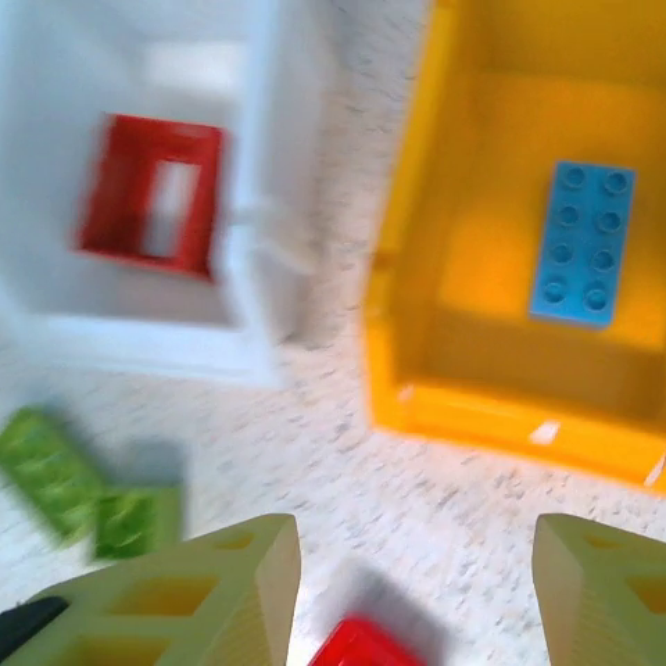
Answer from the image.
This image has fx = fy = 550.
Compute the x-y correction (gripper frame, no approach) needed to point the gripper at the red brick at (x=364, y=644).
left: 0.019 m, down: 0.128 m
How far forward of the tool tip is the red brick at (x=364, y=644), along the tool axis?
about 0.068 m
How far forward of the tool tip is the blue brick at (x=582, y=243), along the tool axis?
about 0.140 m
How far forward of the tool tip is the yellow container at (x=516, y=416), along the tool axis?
about 0.089 m
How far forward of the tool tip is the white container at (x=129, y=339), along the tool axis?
about 0.127 m
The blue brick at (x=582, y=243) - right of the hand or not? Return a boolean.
true
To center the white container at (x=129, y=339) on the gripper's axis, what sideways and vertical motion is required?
left: 0.114 m, down: 0.025 m
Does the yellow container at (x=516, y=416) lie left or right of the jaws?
right
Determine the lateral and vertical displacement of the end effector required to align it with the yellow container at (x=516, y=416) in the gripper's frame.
right: 0.036 m, down: 0.036 m
